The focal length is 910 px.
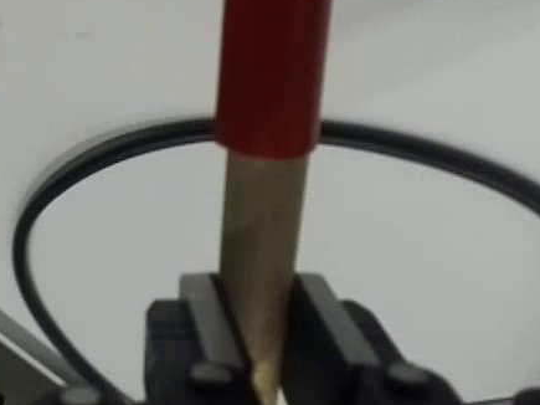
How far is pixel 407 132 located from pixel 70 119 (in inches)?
4.45

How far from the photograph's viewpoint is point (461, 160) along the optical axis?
11.81 inches

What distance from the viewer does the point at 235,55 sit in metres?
0.147

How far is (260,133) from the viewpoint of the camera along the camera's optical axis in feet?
0.496

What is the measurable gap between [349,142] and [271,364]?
0.143 m

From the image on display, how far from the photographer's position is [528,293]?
0.341 m

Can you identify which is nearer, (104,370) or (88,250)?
(88,250)

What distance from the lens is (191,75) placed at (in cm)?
29.2

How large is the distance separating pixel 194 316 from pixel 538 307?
21.9cm

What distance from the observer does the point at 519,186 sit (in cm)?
30.3

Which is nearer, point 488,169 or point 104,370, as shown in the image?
point 488,169

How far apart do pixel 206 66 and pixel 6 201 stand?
11.9 centimetres

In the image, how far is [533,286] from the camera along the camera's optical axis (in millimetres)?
338

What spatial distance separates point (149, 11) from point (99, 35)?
2.0 cm

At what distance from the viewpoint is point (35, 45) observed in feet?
0.959

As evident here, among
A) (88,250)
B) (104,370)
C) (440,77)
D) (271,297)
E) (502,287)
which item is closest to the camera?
(271,297)

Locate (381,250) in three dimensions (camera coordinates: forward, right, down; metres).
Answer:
(0.337, 0.038, 0.017)

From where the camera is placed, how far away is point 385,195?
0.317 m

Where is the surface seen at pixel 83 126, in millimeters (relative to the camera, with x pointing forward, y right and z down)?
(317, -66, -27)

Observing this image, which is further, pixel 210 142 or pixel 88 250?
pixel 88 250

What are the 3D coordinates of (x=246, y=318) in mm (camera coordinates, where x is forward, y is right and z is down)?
(164, -4, 21)

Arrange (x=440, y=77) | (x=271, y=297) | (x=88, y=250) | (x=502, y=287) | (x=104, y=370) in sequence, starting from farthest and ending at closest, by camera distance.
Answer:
(x=104, y=370)
(x=88, y=250)
(x=502, y=287)
(x=440, y=77)
(x=271, y=297)
